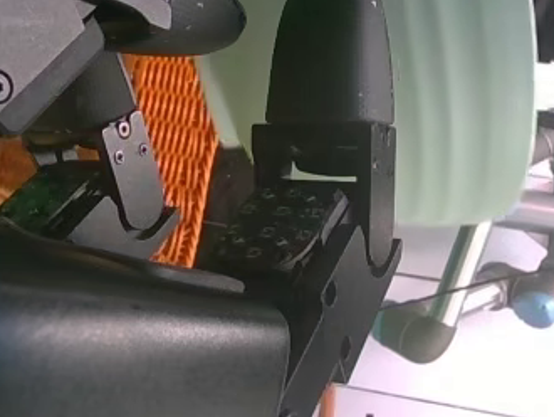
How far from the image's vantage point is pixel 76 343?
74 millimetres

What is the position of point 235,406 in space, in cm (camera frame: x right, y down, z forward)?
(-0.6, 2.8, 9.6)

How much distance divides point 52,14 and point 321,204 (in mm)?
65

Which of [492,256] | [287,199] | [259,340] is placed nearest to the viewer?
[259,340]

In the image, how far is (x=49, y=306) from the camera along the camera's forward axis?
72mm

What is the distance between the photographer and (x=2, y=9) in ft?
0.32

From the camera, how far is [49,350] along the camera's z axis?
7.1cm

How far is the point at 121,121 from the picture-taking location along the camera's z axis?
0.16m

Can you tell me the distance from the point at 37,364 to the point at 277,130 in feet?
0.29

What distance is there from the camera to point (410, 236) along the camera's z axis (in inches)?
81.03

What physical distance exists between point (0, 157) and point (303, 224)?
256 mm

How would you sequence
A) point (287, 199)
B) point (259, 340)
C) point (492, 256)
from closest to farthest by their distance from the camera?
point (259, 340) → point (287, 199) → point (492, 256)

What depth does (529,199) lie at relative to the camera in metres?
1.79

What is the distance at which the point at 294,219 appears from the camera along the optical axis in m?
0.14

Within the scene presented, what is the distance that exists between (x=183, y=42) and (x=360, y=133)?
4.6cm

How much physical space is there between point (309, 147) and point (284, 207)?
0.02 m

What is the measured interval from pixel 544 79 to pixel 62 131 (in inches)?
84.07

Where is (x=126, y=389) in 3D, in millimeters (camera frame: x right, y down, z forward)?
(-18, 21, 79)

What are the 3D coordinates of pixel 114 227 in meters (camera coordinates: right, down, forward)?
(-0.040, 0.005, 0.164)

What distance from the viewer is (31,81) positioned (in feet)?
0.34

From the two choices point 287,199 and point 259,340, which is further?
point 287,199
